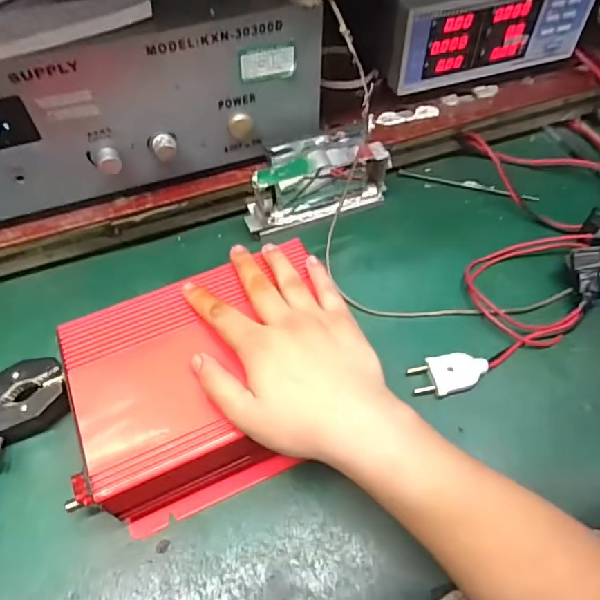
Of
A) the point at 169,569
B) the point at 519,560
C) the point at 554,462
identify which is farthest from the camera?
the point at 554,462

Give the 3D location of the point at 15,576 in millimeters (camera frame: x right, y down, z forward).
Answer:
(-196, 190, 339)

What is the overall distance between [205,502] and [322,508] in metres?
0.086

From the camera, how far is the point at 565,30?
19.74 inches

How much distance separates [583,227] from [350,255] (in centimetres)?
22.4

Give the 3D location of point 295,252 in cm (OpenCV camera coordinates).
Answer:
(-0.4, -3.9, 40.7)

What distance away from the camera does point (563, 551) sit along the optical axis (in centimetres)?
28.2

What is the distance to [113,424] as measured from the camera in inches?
13.04

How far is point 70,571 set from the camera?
34.0cm

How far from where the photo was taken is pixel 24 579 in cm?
33.8

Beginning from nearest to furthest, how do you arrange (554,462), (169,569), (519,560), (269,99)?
(519,560)
(169,569)
(554,462)
(269,99)

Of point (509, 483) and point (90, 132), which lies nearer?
point (509, 483)

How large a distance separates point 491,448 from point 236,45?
0.371 m

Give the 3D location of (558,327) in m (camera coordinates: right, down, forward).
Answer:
(0.224, 0.024, 0.426)

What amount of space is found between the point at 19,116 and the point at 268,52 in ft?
0.641

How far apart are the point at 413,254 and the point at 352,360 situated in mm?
215

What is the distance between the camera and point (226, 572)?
339mm

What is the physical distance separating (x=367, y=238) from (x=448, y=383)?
0.578 feet

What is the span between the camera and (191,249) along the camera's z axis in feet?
1.649

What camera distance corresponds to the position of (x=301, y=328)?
33.0 centimetres

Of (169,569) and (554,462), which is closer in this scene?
(169,569)

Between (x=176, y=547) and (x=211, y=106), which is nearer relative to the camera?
(x=176, y=547)

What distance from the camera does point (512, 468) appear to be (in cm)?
38.5
